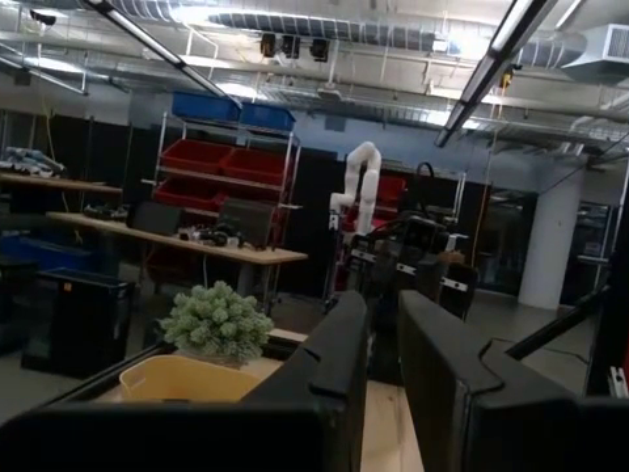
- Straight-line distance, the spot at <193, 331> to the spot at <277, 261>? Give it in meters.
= 2.08
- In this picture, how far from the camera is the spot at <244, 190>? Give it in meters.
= 3.57
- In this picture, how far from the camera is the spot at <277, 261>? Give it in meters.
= 2.66
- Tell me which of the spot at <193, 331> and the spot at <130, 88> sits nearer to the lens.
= spot at <193, 331>
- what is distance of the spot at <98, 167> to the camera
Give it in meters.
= 3.92
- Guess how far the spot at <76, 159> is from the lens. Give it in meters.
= 3.96
